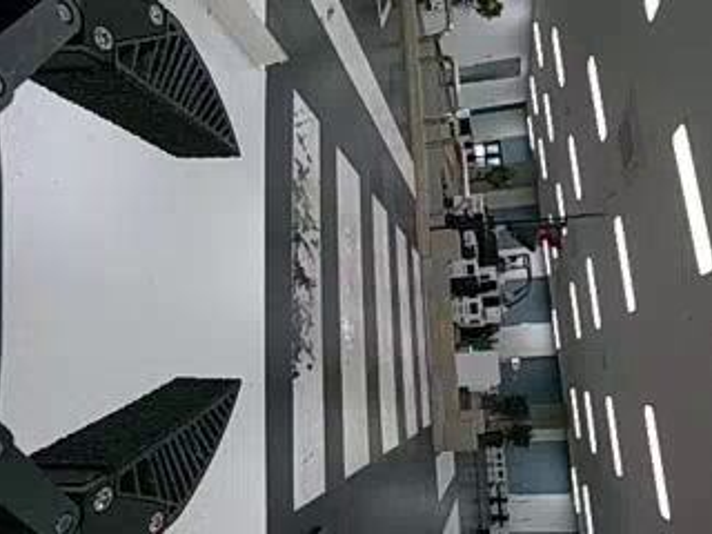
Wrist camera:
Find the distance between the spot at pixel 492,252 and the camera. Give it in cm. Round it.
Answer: 1009
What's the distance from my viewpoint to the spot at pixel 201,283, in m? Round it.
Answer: 0.53
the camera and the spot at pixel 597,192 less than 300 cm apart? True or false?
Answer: False.
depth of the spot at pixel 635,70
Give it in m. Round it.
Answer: 4.91
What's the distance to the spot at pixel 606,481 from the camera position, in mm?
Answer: 8367
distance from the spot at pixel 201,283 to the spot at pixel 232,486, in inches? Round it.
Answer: 9
